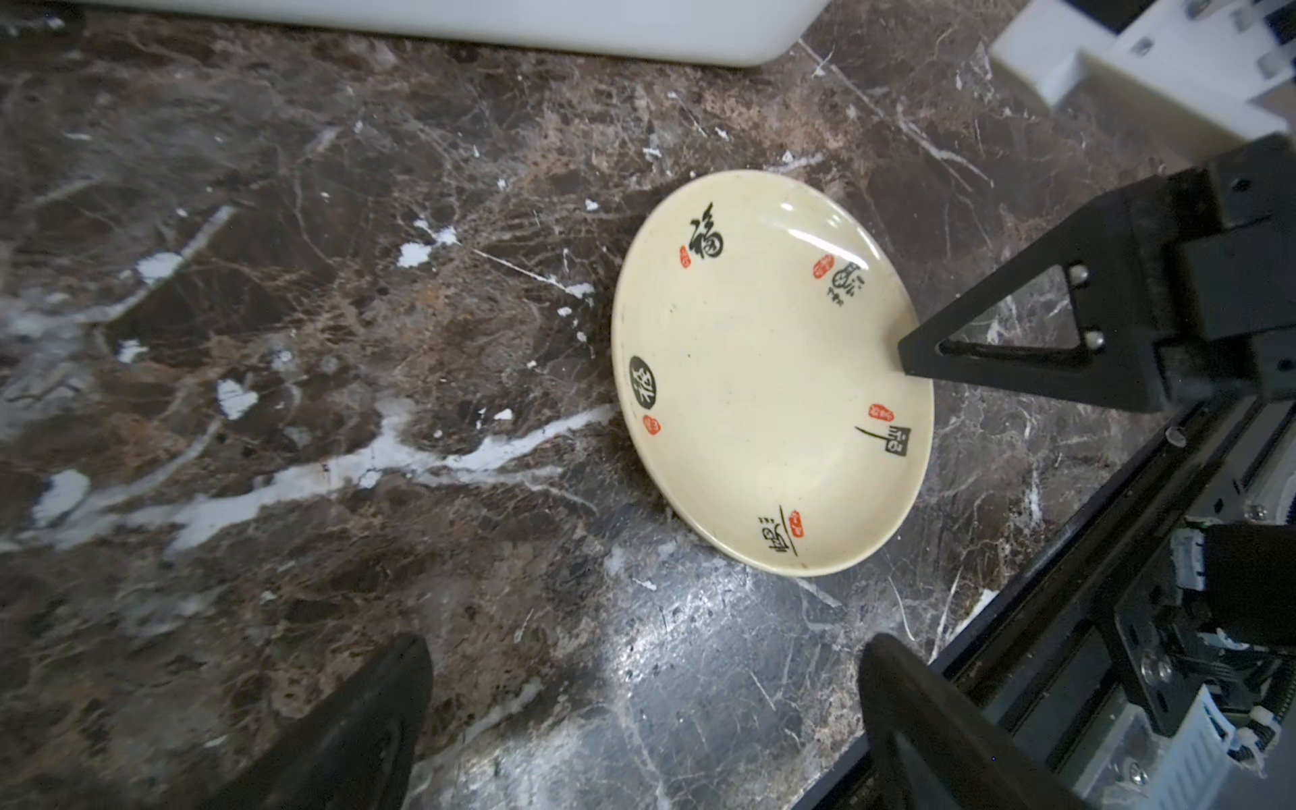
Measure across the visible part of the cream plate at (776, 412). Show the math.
Physical size ~ 14.9 cm
Edge pixels: (726, 172), (815, 574)
Size in the image = sqrt((815 - 726)**2 + (574 - 172)**2) = 412 px
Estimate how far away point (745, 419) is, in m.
0.184
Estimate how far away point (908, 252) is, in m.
0.246
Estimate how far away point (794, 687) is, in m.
0.174
